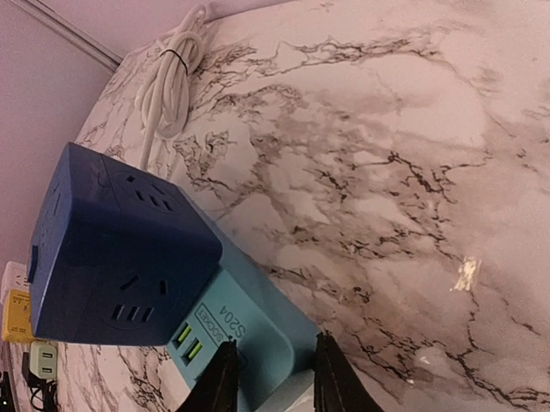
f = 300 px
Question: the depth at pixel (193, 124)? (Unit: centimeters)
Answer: 22.7 centimeters

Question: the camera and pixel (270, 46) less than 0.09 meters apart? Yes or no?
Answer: no

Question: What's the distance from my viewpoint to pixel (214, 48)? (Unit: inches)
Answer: 10.4 inches

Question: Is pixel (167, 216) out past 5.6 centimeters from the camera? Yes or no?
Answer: yes

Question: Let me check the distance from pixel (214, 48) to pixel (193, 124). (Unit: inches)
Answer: 3.9 inches

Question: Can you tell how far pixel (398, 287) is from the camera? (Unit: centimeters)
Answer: 10.2 centimeters

